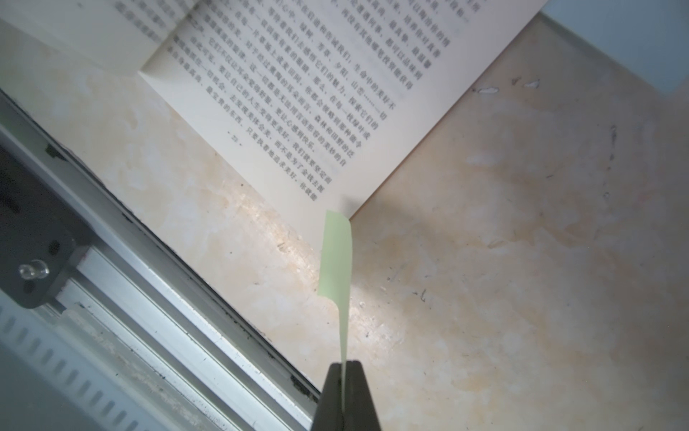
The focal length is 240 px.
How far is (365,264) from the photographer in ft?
0.478

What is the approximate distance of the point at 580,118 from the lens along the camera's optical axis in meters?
0.124

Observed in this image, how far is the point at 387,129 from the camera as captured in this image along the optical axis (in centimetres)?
12.7

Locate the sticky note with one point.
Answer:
(336, 257)

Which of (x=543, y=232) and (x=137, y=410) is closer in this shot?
(x=543, y=232)

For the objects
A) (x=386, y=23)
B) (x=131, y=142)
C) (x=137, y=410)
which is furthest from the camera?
(x=137, y=410)

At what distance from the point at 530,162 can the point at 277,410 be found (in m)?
0.211

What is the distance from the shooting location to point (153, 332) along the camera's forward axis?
160 mm

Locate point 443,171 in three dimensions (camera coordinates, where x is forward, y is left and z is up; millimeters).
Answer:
(133, -56, 27)

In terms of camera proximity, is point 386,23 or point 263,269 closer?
point 386,23

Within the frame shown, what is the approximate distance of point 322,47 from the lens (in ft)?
0.398

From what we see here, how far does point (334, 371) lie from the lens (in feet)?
0.282

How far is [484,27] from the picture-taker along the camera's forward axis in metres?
0.115

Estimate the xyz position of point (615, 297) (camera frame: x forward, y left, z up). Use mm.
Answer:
(141, -160, -39)

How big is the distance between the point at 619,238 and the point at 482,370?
105 millimetres

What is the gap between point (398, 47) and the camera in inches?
4.66

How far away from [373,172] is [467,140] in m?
0.052

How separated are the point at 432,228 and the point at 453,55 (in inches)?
3.23
